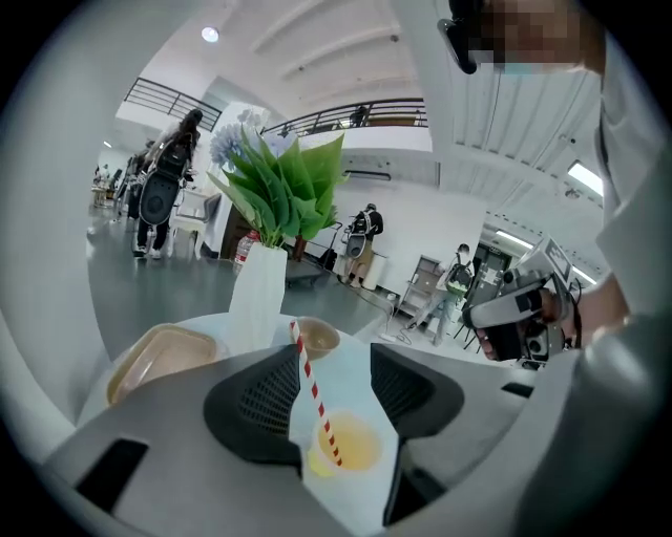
Given point (383, 162) and point (394, 148), the farther one from the lens is point (383, 162).
The depth at point (407, 263) is 3.0 m.
The z-distance from the camera to point (448, 258) is 2.6 m.
Point (230, 287) appears at a camera distance of 1.3 m.
Of point (240, 141) and point (391, 203), the shallower in depth is point (240, 141).
The segment joining point (240, 141) and point (383, 162) has a length of 3.5 m.
